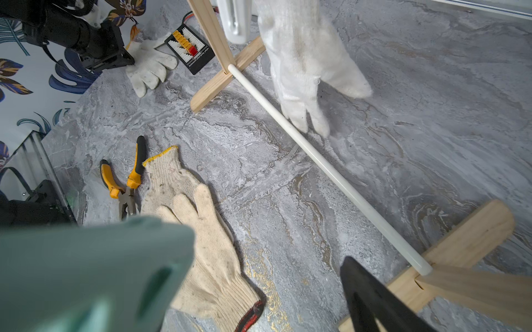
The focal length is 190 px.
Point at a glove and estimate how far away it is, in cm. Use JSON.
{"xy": [307, 53], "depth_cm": 20.0}
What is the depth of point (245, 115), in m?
0.35
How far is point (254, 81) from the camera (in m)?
0.38
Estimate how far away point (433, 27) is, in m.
0.31
